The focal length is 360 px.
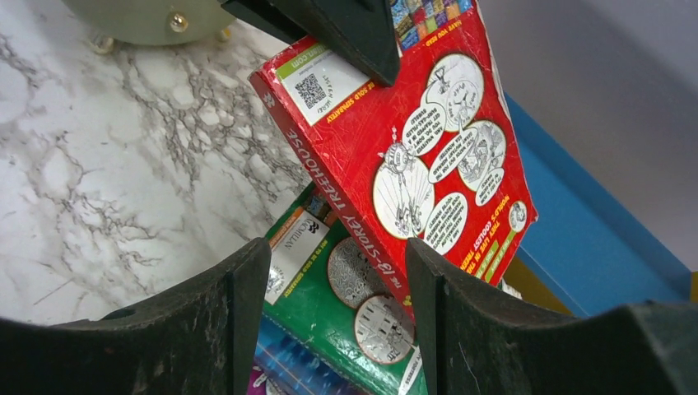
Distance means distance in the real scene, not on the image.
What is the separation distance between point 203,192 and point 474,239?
11.57 inches

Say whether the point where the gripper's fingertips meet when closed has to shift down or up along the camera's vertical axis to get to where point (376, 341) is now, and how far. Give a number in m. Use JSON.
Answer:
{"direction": "down", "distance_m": 0.074}

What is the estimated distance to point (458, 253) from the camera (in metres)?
0.22

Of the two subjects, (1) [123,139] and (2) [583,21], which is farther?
(2) [583,21]

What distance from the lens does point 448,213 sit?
0.21 meters

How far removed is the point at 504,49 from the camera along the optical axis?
0.53 m

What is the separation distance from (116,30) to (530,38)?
533mm

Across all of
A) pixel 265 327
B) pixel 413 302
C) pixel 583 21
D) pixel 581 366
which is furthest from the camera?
pixel 583 21

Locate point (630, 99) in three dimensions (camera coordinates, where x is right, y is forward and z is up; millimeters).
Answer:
(369, 466, 133)

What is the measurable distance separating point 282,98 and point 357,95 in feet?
0.13

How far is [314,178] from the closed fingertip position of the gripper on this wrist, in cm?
3.9

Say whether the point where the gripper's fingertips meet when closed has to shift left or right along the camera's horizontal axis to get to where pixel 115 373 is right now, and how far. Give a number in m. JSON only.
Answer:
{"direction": "left", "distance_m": 0.030}

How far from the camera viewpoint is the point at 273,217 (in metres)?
0.41

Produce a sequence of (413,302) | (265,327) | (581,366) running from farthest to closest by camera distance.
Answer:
(265,327)
(413,302)
(581,366)

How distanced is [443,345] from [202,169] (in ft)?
1.24

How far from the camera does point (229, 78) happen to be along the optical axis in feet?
1.59

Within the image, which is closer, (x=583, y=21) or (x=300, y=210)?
(x=300, y=210)

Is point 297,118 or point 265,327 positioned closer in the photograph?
point 297,118

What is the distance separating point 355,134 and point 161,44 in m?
0.39

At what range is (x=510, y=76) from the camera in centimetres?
54.6

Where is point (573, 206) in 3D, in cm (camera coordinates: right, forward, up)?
(25.4, 40.6, -0.7)

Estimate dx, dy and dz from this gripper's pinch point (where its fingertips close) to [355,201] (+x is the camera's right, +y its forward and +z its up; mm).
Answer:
(8, 24, 18)

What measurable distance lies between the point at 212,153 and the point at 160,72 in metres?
0.13

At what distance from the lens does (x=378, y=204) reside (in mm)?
181

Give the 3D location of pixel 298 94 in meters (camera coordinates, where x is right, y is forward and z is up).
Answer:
(-0.023, 0.156, 0.046)

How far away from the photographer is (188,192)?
0.39m

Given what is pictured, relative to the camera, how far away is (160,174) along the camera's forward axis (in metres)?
0.38
